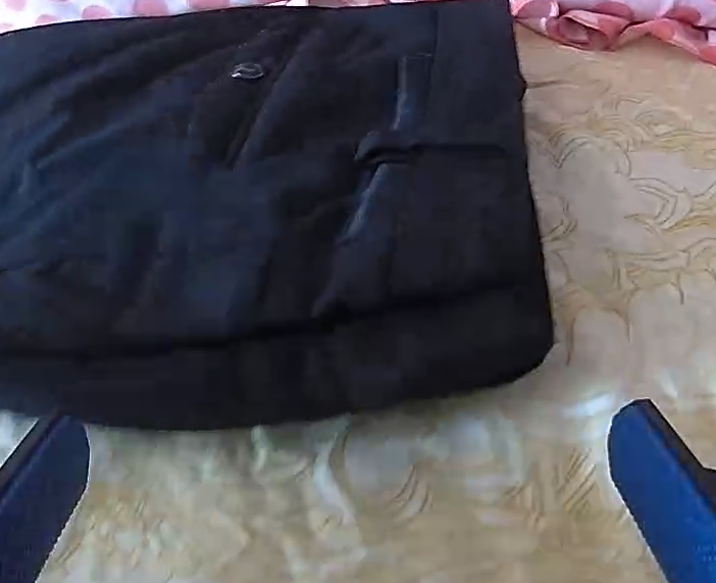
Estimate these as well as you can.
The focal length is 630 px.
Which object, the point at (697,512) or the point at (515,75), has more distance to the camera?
point at (515,75)
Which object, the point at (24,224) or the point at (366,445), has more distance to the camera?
point at (24,224)
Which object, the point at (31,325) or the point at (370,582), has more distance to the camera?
point at (31,325)
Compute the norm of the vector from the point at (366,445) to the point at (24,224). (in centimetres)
14.0
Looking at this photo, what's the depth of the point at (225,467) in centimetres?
16.4
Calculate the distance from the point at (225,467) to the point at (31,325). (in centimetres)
7.0
